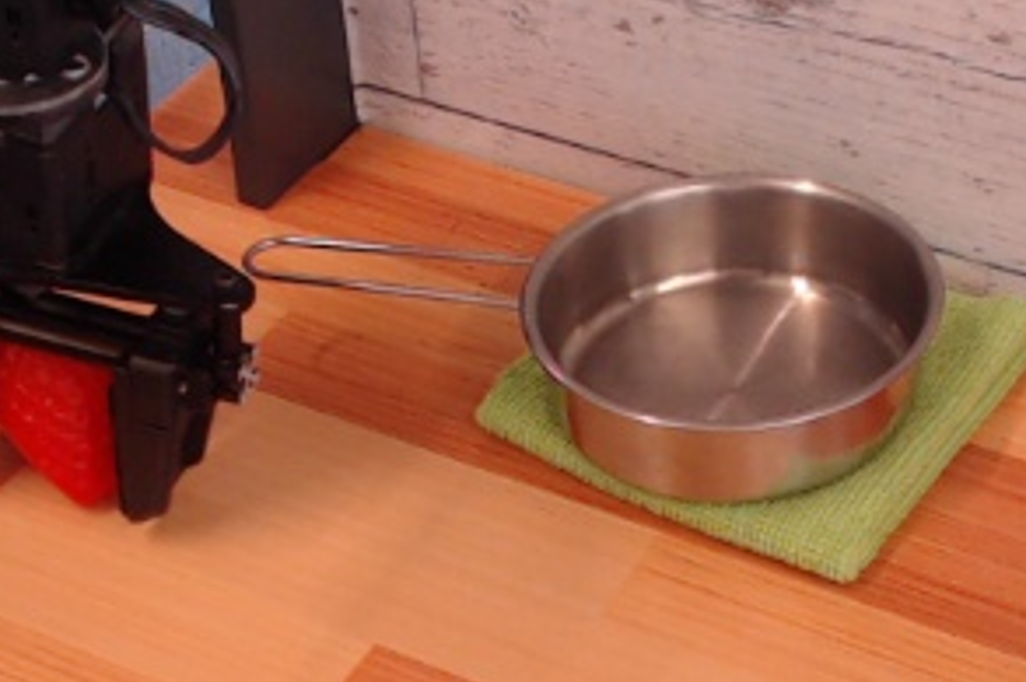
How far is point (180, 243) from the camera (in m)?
0.466
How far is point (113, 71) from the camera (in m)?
0.449
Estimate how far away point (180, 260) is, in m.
0.462
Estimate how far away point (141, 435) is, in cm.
47.3
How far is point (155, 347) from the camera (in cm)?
46.2
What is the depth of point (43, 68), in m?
0.418
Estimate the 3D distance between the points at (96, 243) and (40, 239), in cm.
1.8
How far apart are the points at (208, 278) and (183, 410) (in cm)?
3.3
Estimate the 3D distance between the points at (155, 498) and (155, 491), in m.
0.003
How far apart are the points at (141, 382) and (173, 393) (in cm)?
0.7
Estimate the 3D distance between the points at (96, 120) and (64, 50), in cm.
2.5
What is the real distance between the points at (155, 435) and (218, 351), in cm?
2.4
